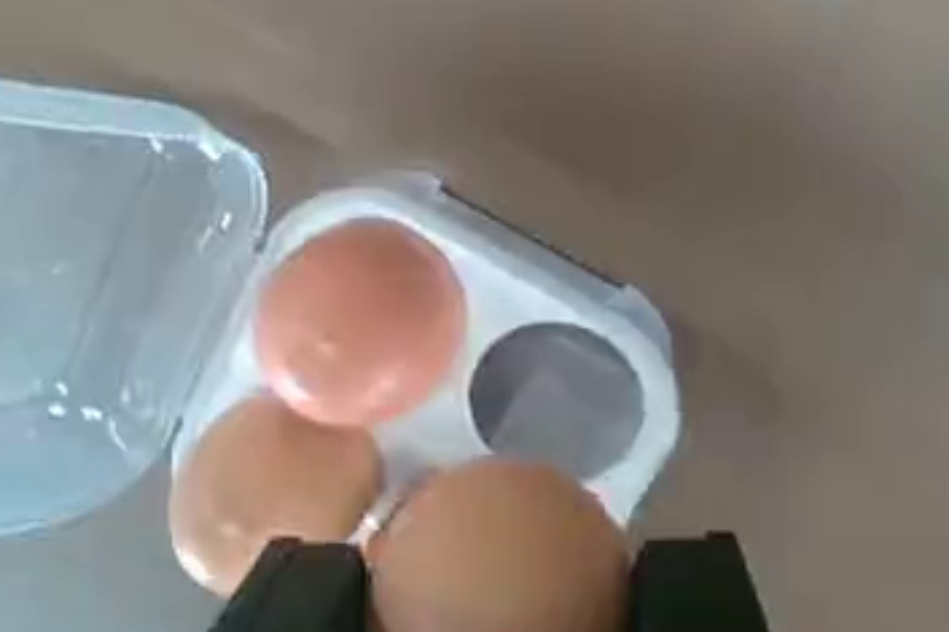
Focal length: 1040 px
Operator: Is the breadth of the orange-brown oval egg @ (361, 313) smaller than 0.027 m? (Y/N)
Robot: N
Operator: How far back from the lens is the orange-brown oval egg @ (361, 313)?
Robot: 21.3 cm
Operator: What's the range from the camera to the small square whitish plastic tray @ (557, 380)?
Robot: 26.8 cm
